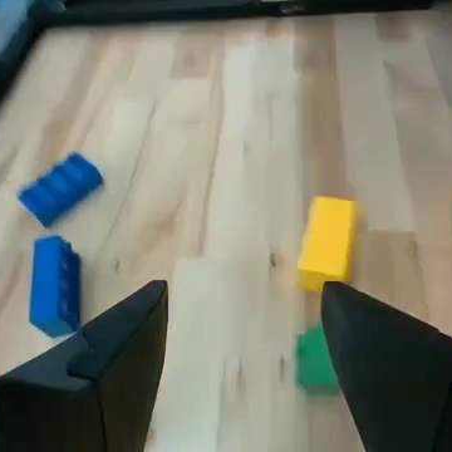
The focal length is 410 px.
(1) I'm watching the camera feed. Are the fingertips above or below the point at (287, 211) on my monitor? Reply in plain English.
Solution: The fingertips appear below the point at (287, 211) in the picture.
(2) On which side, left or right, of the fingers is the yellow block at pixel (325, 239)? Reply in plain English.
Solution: Compared with the jaws, the yellow block at pixel (325, 239) is off to the right.
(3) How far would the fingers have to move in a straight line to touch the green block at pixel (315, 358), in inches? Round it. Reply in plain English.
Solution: From the fingertips, the distance to the green block at pixel (315, 358) comes to 5 in.
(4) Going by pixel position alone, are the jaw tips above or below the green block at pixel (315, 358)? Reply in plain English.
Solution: The jaw tips appear above the green block at pixel (315, 358) in the picture.
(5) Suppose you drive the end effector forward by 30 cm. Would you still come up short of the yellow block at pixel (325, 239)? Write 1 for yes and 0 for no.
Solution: 0
